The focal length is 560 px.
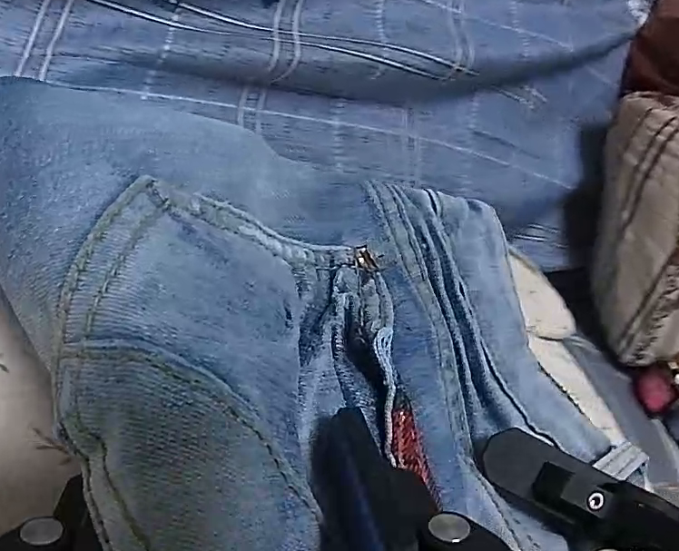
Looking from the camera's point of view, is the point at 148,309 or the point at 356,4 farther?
the point at 356,4

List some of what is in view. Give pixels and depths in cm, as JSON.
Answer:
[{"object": "blue jeans", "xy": [185, 347], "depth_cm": 11.0}]

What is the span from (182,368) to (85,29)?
11.17 inches

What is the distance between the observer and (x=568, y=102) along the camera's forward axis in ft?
1.990

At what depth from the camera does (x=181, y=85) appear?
1.112 feet

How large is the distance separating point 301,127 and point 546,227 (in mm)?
380

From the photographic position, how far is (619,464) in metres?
0.174

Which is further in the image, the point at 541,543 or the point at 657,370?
the point at 657,370

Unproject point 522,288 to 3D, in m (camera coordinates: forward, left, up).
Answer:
(0.512, -0.176, -0.012)

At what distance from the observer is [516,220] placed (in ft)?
1.967

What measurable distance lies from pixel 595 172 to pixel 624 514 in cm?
60.2

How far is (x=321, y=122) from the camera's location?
0.419 metres

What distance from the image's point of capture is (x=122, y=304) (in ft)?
0.352

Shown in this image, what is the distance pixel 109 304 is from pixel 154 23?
0.281 meters

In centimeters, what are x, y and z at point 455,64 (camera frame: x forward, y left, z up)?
(44.7, -10.4, 17.8)

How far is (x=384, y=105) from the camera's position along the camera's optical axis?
1.490 ft

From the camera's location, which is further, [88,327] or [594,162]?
[594,162]

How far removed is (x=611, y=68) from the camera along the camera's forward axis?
0.636 m
